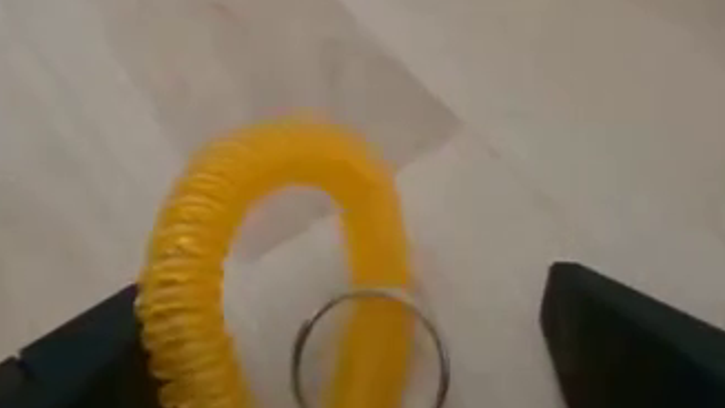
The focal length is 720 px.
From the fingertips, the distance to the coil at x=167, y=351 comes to 3.5 cm.
